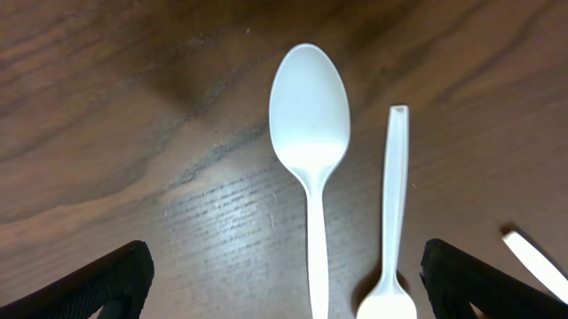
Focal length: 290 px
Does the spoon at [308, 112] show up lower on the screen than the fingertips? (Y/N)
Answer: N.
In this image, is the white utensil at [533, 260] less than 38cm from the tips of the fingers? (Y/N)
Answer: Y.
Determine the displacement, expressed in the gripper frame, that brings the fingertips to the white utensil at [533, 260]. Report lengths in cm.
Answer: Right 14.9cm, down 5.4cm, forward 5.8cm.
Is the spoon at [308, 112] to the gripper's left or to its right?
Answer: Right.
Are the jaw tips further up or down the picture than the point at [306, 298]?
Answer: Up.
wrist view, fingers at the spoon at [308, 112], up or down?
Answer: Up.
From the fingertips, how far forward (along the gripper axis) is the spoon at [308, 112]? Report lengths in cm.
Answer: About 5.7cm.
